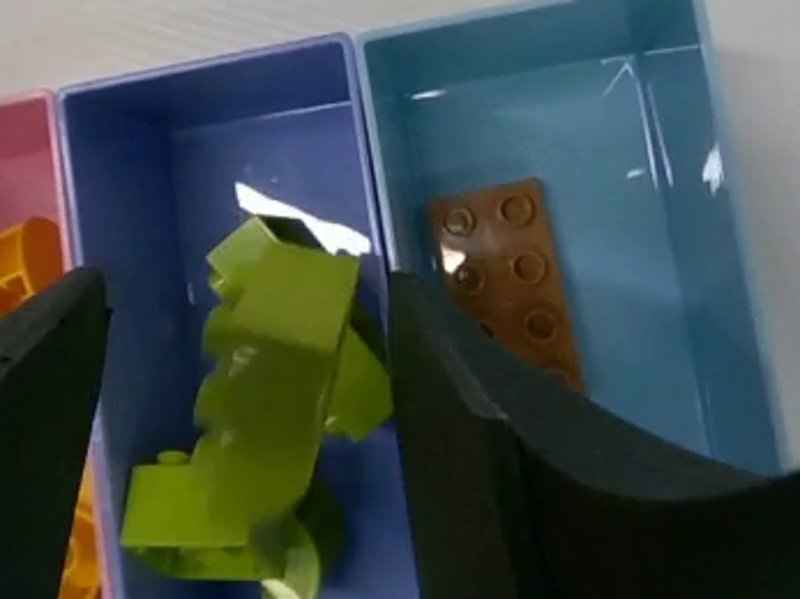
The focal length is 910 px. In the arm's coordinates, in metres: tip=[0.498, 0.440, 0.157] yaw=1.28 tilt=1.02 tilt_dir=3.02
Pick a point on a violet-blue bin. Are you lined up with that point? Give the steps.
Violet-blue bin: pixel (146, 183)
Where the gripper would land if lowered straight down: (374, 292)
Error right in the image: about -0.061 m
Error up in the image: about 0.031 m
Image right, in the arm's axes = (cos(yaw), sin(yaw)) = (cos(1.28), sin(1.28)) = (0.287, 0.958)
Image up, in the arm's axes = (-sin(yaw), cos(yaw)) = (-0.958, 0.287)
Move = error right * image right + error up * image up = -0.061 * (0.287, 0.958) + 0.031 * (-0.958, 0.287) = (-0.047, -0.050) m
Target = tip + move = (0.498, 0.440) + (-0.047, -0.050) = (0.451, 0.390) m
Length of the move = sqrt((-0.047)^2 + (-0.050)^2) = 0.069 m
Lined up (within 0.02 m)? 0.069 >= 0.02, so no
